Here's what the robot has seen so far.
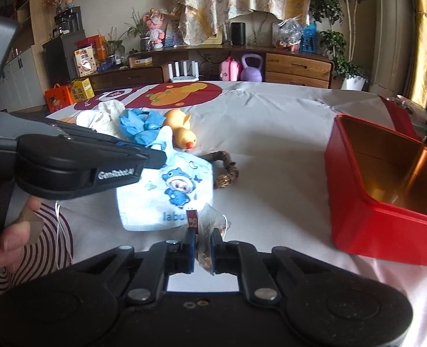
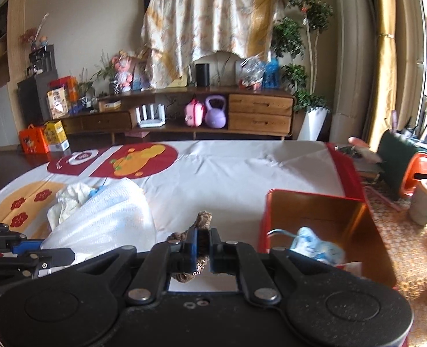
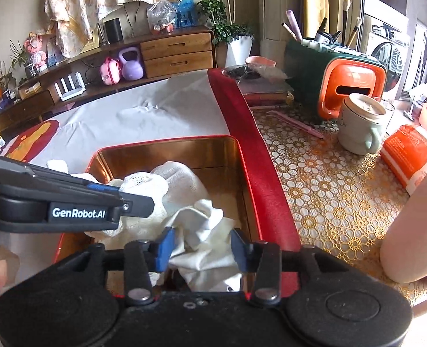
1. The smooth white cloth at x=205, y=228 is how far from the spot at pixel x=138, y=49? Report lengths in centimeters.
153.9 centimetres
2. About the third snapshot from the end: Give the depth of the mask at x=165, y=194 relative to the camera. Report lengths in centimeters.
17.8 centimetres
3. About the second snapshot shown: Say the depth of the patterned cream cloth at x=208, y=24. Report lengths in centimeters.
142.5 centimetres
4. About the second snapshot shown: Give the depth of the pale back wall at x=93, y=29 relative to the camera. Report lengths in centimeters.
156.2 centimetres
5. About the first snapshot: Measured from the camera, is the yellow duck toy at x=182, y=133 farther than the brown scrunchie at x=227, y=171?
Yes
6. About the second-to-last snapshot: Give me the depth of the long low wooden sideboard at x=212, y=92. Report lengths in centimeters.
156.4 centimetres
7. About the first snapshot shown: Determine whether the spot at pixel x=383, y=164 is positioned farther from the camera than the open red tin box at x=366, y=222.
Yes
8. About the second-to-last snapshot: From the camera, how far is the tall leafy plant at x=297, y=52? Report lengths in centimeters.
137.9 centimetres
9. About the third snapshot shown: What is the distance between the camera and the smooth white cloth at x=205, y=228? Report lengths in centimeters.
14.9 centimetres
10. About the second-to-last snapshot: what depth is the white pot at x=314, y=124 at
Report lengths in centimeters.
155.2 centimetres
